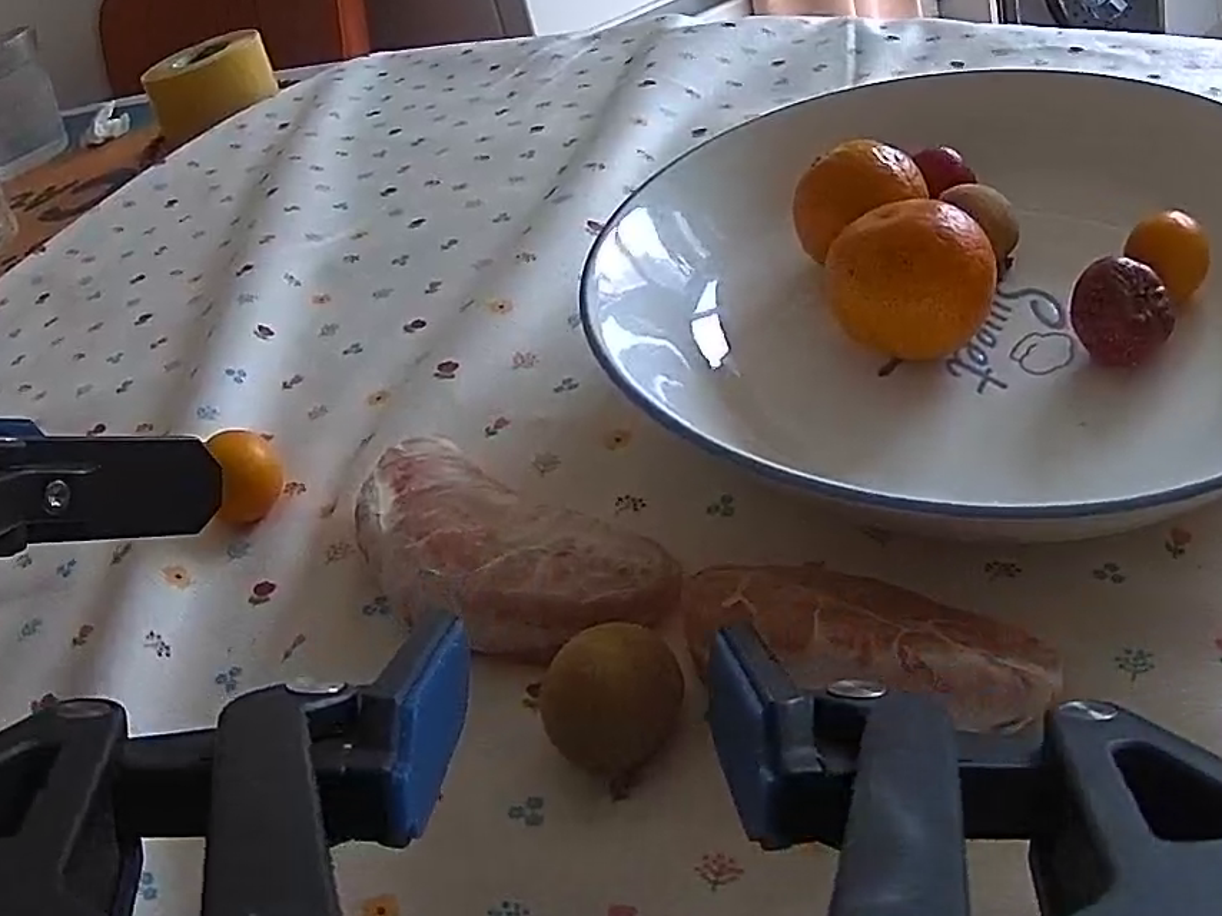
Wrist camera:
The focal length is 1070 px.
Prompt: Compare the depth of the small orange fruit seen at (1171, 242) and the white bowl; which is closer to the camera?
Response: small orange fruit

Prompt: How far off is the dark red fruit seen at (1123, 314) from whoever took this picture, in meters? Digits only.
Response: 0.23

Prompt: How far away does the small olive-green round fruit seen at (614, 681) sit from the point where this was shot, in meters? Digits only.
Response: 0.19

